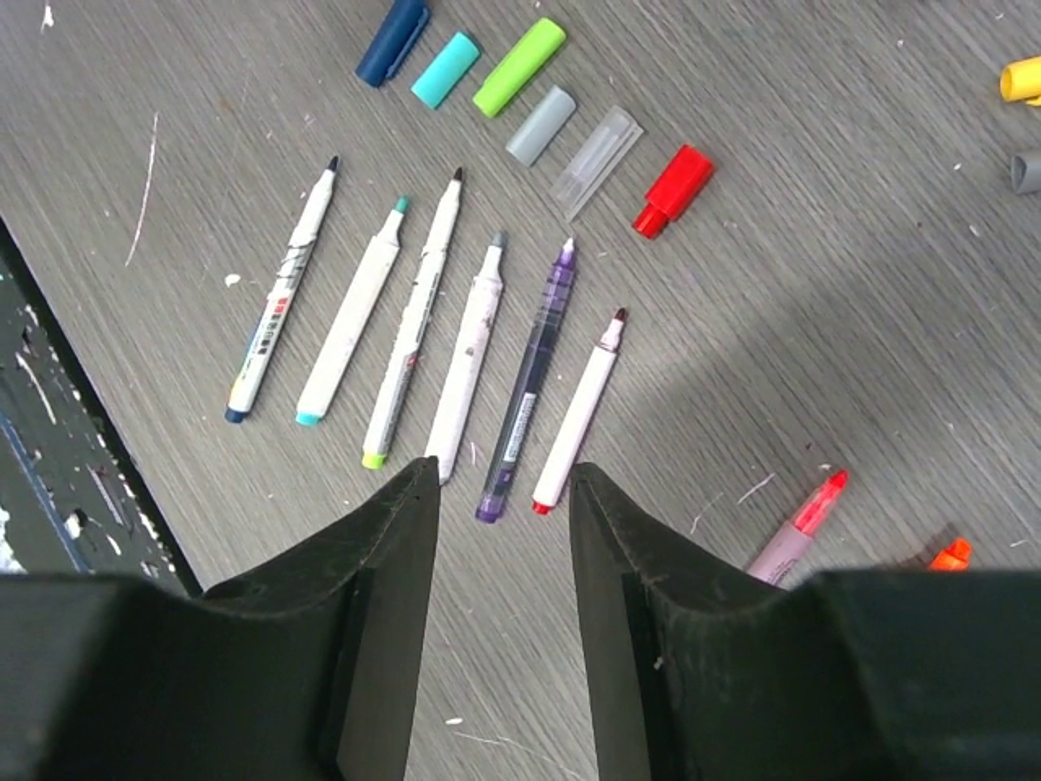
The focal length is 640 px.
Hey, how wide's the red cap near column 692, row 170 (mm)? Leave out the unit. 14
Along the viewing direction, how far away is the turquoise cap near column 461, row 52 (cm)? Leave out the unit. 25.5
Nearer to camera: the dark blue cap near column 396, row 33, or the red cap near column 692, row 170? red cap
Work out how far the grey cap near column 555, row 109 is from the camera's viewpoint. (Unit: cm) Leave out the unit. 24.3
